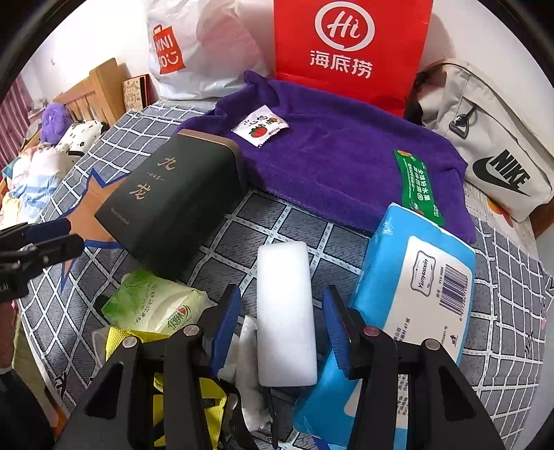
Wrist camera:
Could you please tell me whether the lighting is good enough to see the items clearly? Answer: Yes, the scene is brightly lit and the items on the table are easy to see.
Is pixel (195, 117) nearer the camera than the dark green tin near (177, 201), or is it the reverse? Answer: the dark green tin near (177, 201)
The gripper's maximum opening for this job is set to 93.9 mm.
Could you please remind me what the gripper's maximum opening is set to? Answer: The gripper's maximum opening is set to 93.9 mm.
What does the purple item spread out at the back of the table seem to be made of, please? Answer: It seems to be made of soft fabric.
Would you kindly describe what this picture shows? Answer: Black gripper fingers reach over a table with a checked cloth, which holds a white ribbed object, a blue package with a barcode label, a dark box-like container, a purple cloth, a red packet and various wrappers.
